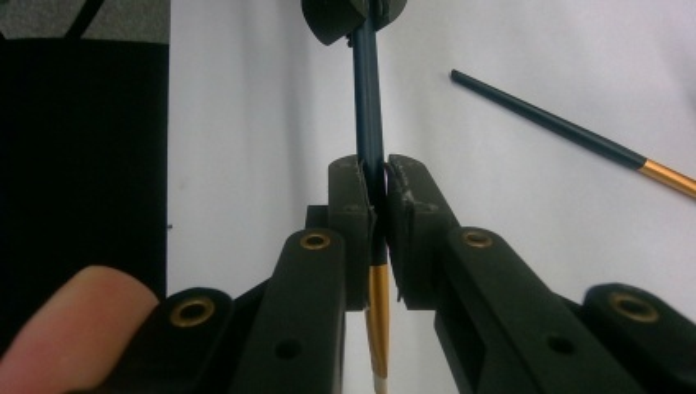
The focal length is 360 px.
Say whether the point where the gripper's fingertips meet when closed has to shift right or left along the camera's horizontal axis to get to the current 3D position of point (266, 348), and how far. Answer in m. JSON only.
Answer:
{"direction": "left", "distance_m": 0.020}

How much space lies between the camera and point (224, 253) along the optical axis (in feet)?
0.52

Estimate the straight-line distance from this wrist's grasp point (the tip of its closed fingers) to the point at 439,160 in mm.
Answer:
82

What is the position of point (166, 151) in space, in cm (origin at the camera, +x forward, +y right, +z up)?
(17.4, -8.9, 2.2)

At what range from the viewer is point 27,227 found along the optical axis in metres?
0.16

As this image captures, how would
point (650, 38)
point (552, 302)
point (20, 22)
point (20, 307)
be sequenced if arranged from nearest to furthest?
point (552, 302)
point (20, 307)
point (650, 38)
point (20, 22)

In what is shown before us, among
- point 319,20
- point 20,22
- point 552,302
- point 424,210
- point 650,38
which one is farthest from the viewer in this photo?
point 20,22

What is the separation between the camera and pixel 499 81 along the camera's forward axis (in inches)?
7.85

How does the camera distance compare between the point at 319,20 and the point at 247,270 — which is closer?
the point at 319,20

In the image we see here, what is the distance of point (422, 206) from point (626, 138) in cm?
18.0

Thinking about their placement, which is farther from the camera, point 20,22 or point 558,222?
point 20,22

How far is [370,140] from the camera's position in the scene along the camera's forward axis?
0.321ft

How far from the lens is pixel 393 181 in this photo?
0.09m

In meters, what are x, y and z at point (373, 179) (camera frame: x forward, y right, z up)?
(0.098, 0.007, 0.005)

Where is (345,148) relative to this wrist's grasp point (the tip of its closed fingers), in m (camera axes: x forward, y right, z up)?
(0.067, -0.010, 0.031)

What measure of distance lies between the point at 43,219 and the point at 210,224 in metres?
0.07

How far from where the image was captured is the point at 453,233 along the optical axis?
0.249ft

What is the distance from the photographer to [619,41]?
0.22 meters

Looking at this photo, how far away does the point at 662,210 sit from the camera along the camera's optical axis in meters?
0.18

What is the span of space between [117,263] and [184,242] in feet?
0.10

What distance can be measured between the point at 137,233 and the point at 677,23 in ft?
1.09

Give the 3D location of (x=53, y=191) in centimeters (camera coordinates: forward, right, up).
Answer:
(16.5, -13.7, 0.3)

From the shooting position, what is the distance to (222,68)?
19.0cm

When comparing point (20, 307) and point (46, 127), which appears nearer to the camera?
point (20, 307)

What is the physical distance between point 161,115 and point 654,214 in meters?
0.26

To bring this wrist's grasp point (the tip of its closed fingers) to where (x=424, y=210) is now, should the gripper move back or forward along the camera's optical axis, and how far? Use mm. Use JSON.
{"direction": "back", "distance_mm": 35}

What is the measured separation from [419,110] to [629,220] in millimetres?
119
